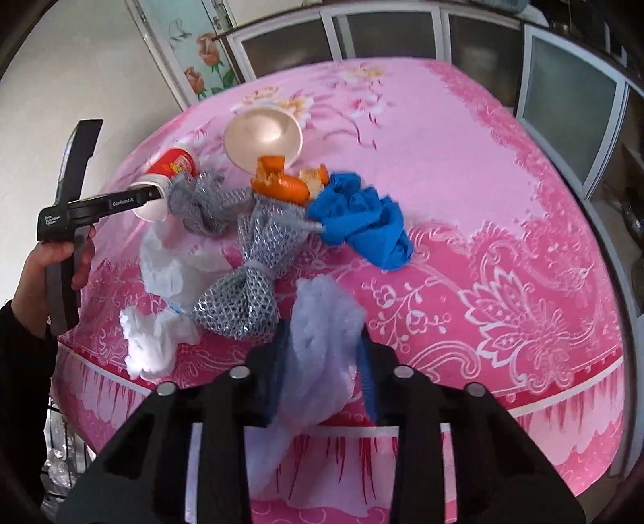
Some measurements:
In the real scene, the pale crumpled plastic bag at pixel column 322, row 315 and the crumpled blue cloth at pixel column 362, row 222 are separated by 6.0 cm, point to point.
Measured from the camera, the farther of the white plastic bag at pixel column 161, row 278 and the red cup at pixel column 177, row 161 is the red cup.
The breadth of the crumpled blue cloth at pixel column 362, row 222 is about 4.0 cm.
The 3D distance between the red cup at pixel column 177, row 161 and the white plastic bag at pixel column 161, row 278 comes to 17.8 cm.
